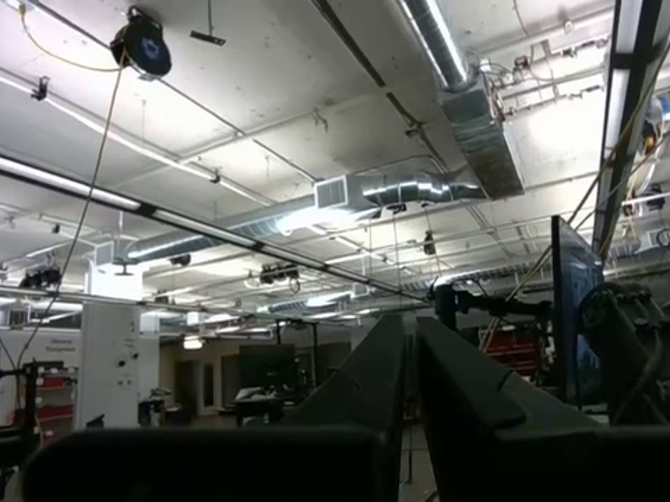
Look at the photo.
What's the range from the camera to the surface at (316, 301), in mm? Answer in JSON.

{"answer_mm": 4973}

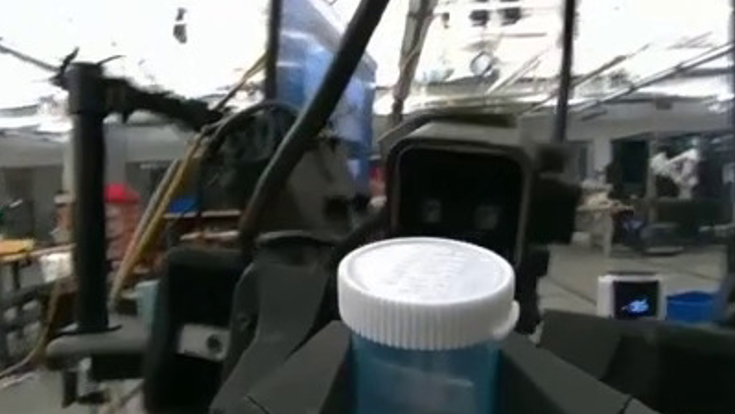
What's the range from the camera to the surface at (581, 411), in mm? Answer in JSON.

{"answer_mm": 70}

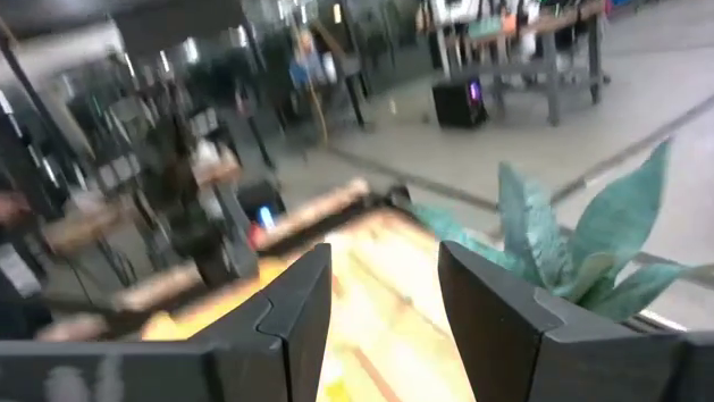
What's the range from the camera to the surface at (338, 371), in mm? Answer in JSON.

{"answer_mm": 379}

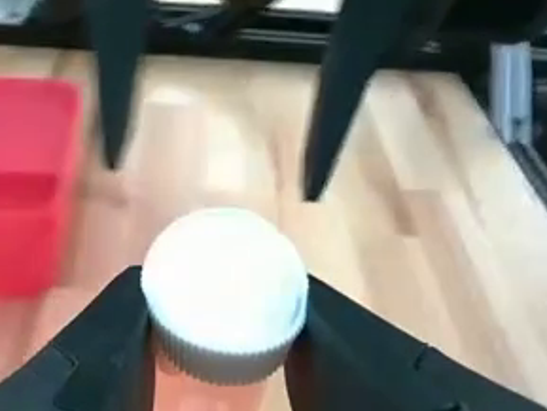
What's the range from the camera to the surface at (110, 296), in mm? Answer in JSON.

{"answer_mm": 90}

